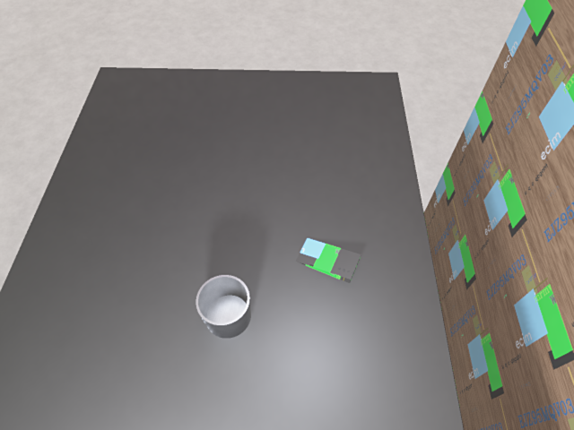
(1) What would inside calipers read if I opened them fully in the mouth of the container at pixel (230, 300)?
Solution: Roughly 9.0 centimetres.
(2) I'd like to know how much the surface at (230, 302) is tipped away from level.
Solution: Roughly 0°.
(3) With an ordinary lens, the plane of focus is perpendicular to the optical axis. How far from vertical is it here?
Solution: Roughly 56°.
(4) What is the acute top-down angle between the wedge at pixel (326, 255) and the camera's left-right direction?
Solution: Roughly 25°.
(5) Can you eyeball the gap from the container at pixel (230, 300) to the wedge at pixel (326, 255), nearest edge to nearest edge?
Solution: Roughly 13.7 centimetres.
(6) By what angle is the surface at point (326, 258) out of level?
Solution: Roughly 8°.
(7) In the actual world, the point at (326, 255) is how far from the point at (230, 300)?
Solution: Roughly 22.4 centimetres.
